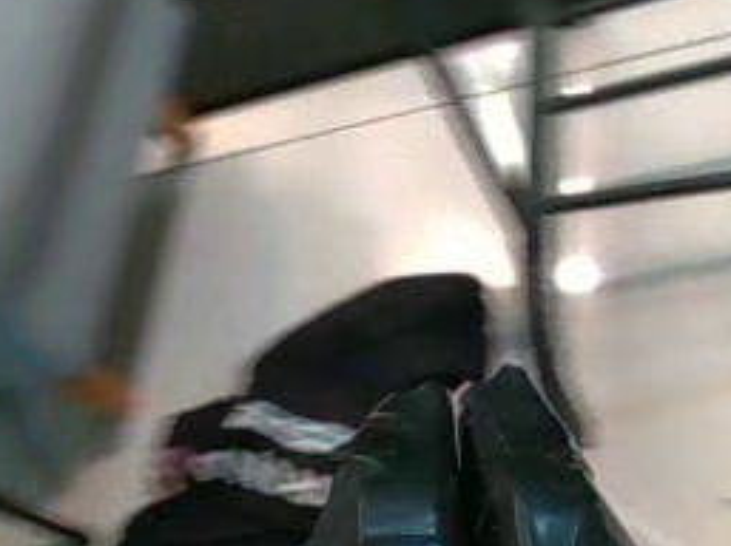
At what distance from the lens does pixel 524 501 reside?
0.079m

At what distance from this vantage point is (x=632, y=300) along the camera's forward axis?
952 millimetres

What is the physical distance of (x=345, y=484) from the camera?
0.276 ft

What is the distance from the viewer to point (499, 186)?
0.844m

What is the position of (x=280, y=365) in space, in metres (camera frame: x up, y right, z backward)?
(-0.081, -0.076, -1.016)

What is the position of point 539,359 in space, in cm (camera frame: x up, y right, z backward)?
(-6.4, 12.9, -85.4)

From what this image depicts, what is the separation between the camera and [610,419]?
90.5cm

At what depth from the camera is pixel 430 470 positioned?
8.2 centimetres

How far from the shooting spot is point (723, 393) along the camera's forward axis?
2.876 ft

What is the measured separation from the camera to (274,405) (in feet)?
3.242

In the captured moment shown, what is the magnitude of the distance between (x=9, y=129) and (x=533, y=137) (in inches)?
16.39

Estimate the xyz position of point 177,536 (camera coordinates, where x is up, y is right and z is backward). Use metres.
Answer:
(-0.228, -0.163, -0.988)

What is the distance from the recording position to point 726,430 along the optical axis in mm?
862
